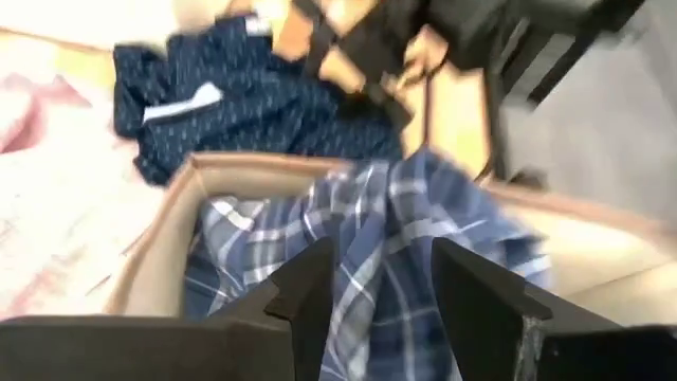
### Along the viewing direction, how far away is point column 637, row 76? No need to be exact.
The depth is 1989 millimeters.

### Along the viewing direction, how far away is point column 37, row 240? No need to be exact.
The depth is 288 millimeters.

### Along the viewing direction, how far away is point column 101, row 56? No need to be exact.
The depth is 479 millimeters.

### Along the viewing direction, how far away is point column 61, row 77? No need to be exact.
The depth is 450 millimeters.

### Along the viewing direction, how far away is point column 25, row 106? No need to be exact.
The depth is 406 millimeters.

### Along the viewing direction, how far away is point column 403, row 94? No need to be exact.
The depth is 522 millimeters.

